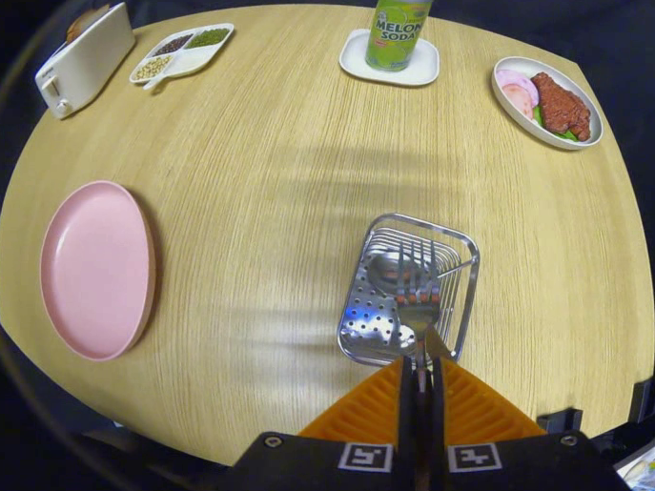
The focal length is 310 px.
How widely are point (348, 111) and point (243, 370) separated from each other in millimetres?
334

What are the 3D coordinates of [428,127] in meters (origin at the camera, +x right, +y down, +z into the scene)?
(0.112, -0.162, 0.331)

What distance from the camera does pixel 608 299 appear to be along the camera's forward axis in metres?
0.26

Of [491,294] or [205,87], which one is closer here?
[491,294]

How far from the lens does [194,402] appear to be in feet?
0.82

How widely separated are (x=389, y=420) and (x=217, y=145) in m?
0.34

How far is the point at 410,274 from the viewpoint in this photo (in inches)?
10.79

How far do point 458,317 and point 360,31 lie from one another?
1.590 ft

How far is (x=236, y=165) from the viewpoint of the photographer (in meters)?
0.32

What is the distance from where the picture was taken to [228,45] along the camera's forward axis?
0.39 m

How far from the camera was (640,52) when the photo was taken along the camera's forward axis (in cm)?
28.0

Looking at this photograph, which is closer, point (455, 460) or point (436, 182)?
point (455, 460)

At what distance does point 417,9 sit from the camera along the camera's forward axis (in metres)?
0.24

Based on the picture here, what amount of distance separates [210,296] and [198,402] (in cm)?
12.2

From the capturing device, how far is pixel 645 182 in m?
0.43

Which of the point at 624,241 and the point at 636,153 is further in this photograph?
the point at 636,153

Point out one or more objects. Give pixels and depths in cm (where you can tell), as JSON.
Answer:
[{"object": "green soda bottle", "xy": [400, 15], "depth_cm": 25.2}, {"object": "wire cutlery holder", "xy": [409, 290]}, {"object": "wooden table", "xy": [283, 166], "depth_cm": 31.9}, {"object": "pink plate", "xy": [96, 269]}, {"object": "small white coaster", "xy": [422, 69], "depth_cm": 35.9}, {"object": "white toaster", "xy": [84, 59]}]

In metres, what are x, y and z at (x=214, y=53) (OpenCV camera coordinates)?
(-0.201, -0.315, 0.365)
